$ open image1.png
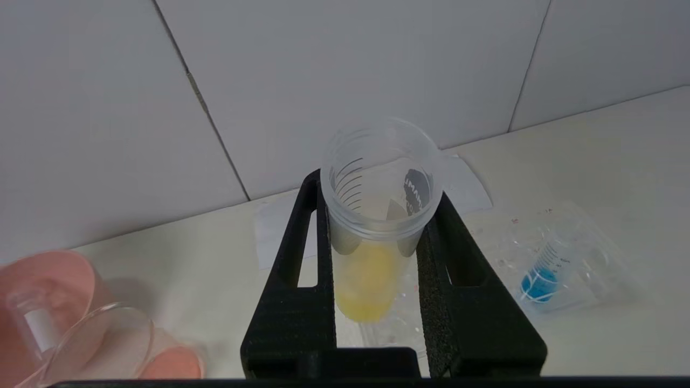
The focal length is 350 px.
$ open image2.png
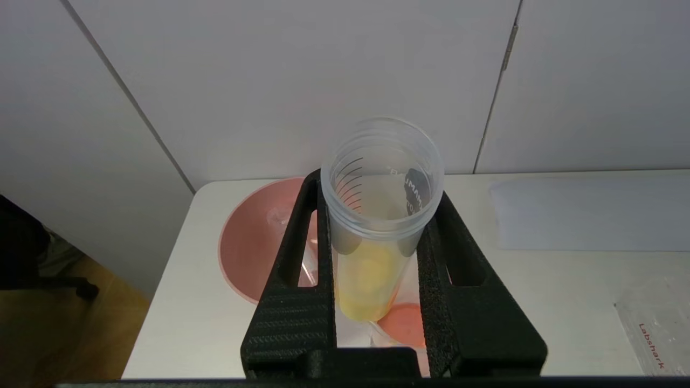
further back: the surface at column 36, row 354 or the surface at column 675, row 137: the surface at column 36, row 354
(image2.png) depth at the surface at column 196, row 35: 0.332 meters
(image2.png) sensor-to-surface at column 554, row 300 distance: 0.350 meters
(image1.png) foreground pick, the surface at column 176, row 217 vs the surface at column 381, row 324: the surface at column 381, row 324
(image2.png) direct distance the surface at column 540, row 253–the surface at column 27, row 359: 1.535 meters
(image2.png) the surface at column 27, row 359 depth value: 1.132 meters
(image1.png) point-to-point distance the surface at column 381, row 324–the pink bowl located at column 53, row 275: 0.369 meters
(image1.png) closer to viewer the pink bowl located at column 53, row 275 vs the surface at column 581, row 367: the surface at column 581, row 367
